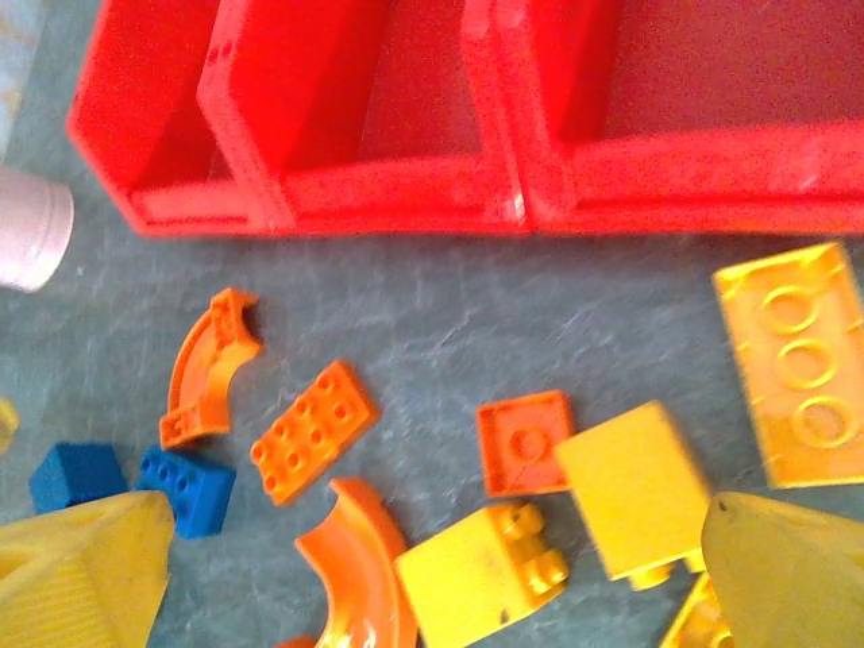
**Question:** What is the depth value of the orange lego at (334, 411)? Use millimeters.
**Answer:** 223

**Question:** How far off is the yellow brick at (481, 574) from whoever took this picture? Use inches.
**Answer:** 6.2

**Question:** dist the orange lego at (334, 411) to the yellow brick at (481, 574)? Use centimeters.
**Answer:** 9.4

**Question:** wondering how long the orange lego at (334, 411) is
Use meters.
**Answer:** 0.063

